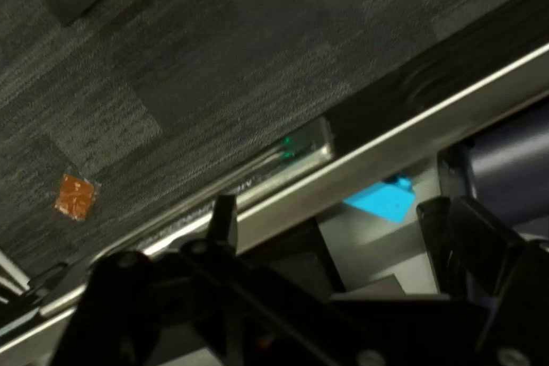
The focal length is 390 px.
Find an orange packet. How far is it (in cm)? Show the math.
Position in the image: (75, 195)
Endpoints: (59, 192), (92, 204)
Apparent size = √((92 - 59)² + (204 - 192)²) = 35 px
Actual size ≈ 11.6 cm
Distance from the camera = focal length · actual size / apparent size = 390 · 11.6 / 35 = 129.3 cm
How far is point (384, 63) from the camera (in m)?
1.081
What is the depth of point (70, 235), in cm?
138.7
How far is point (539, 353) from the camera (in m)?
0.069
